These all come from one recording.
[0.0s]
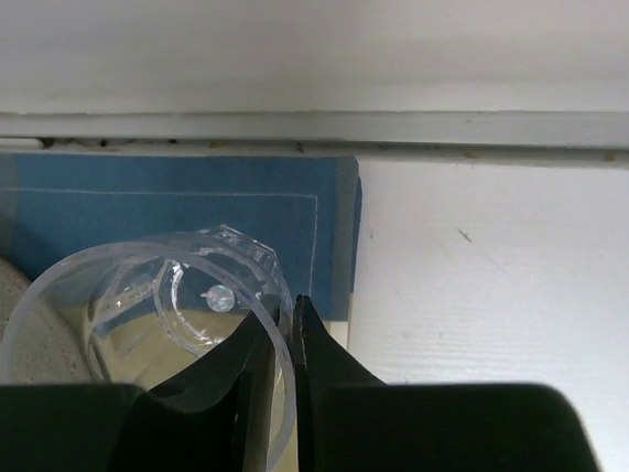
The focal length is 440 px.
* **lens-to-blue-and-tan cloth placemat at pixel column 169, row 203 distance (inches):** 9.0
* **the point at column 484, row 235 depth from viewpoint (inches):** 8.5
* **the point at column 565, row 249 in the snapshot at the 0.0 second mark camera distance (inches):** 8.3
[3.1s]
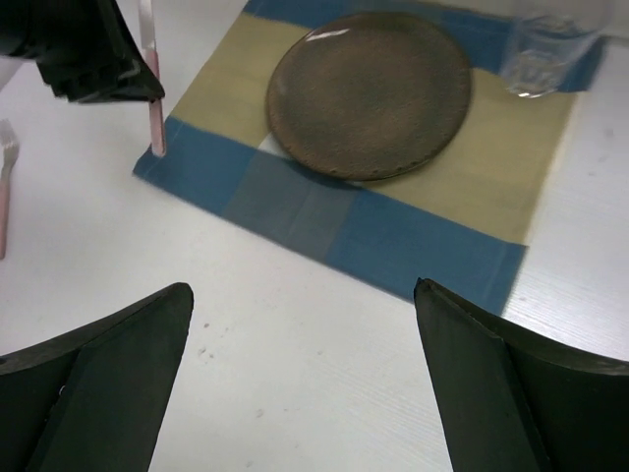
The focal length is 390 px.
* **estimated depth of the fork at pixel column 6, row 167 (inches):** 22.0
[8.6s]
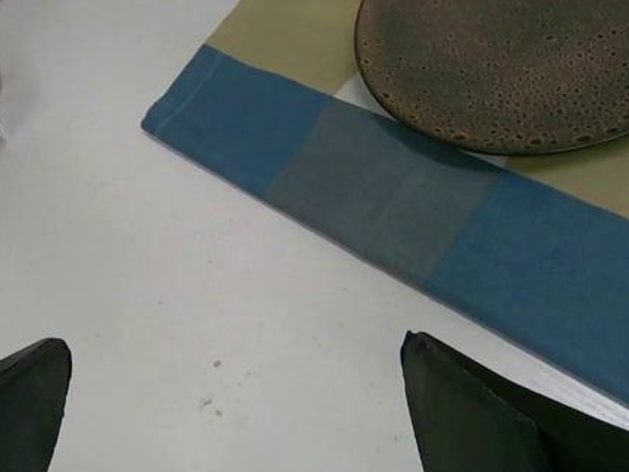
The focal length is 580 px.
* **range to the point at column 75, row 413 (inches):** 15.8
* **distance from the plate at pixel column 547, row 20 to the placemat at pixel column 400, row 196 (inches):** 6.3
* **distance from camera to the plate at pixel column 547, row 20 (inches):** 16.7
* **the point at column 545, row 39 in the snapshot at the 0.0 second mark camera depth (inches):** 8.7
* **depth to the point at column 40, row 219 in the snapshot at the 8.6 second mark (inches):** 19.6
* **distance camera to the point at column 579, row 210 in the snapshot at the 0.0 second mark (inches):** 8.4
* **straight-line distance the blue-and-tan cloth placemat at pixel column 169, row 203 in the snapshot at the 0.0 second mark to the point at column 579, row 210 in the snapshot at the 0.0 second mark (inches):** 8.1
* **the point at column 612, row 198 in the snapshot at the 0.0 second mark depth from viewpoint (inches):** 8.4
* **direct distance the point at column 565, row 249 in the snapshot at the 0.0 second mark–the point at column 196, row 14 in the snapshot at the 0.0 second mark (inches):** 8.9
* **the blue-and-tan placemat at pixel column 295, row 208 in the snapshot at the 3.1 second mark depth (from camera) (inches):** 17.5
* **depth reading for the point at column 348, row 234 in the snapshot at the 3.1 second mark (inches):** 16.6
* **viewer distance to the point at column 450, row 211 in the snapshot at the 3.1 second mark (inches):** 16.1
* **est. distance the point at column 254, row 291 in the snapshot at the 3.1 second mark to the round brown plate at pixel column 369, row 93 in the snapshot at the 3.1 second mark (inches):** 10.7
